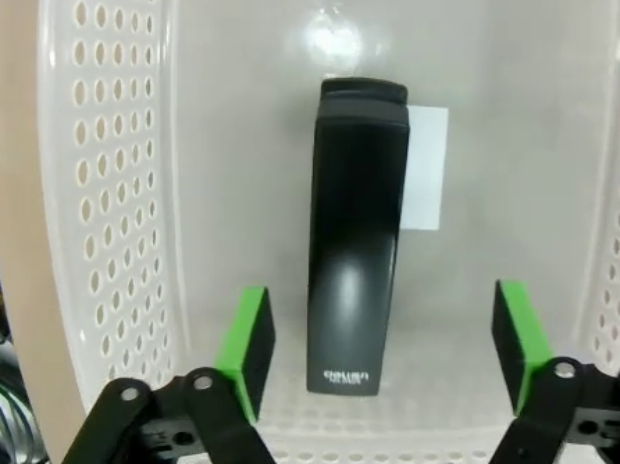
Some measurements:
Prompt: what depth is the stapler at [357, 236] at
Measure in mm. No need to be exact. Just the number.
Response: 154

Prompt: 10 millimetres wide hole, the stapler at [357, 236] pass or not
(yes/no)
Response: No.

